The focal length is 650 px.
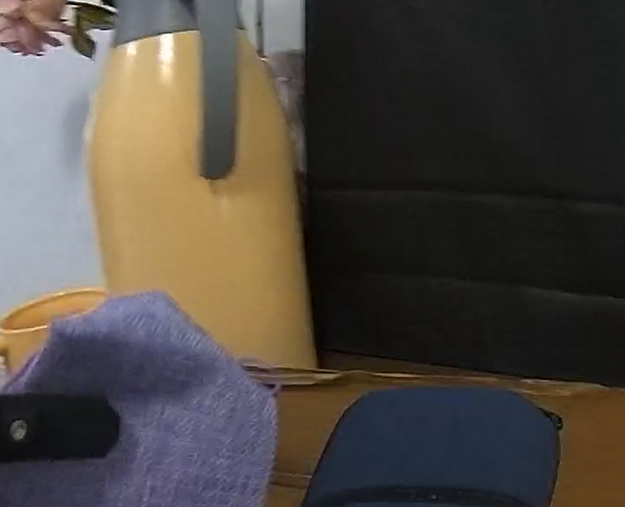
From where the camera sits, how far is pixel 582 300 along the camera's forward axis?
0.40 metres

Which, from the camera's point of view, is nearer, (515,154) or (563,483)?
(563,483)

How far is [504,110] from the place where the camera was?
1.337 feet

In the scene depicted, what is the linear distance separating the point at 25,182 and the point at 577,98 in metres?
0.76

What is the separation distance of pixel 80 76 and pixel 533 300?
626 millimetres

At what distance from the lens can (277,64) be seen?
51.3cm

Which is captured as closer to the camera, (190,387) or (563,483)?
(190,387)

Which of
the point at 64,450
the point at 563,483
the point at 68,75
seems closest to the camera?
the point at 64,450

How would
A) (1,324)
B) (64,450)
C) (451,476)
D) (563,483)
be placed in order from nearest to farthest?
(451,476) < (64,450) < (563,483) < (1,324)

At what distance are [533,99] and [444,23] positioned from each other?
0.269ft

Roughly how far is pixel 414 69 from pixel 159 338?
31.0 cm

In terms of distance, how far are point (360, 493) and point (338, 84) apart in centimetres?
38.5

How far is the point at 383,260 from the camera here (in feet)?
1.56

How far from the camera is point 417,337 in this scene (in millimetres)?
470

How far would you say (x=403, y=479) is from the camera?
0.13 meters

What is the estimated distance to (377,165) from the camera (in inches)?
18.44

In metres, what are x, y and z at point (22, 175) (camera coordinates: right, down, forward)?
(-0.424, -0.130, 0.881)

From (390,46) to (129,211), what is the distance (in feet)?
0.69

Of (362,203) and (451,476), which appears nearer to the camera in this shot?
(451,476)

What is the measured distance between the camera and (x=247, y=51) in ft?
1.30

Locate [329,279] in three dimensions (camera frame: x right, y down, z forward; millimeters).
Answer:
(13, 20, 502)

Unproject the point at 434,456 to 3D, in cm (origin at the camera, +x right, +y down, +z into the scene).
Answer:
(2.7, 4.5, 13.8)

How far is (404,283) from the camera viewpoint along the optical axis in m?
0.47
